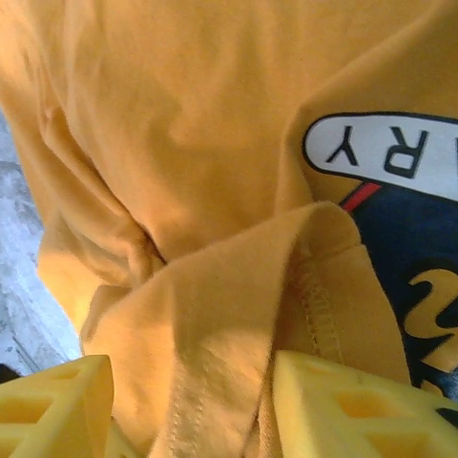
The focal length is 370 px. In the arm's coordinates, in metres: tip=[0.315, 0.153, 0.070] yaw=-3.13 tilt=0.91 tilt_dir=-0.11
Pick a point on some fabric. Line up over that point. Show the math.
Fabric: at (195, 137)
Where the gripper would land: (193, 370)
Gap right in the picture: about -0.044 m
Gap up in the picture: about 0.051 m
Picture right, in the arm's axes = (cos(yaw), sin(yaw)) = (cos(-3.13), sin(-3.13)) = (-1.000, -0.012)
Picture up, in the arm's axes = (-sin(yaw), cos(yaw)) = (0.012, -1.000)
Move = gap right * picture right + gap up * picture up = -0.044 * (-1.000, -0.012) + 0.051 * (0.012, -1.000) = (0.045, -0.050) m
Goal = tip + move = (0.315, 0.153) + (0.045, -0.050) = (0.360, 0.103) m
Distance to move = sqrt(0.045^2 + (-0.050)^2) = 0.067 m
Lined up already (within 0.02 m)? 0.067 >= 0.02, so no
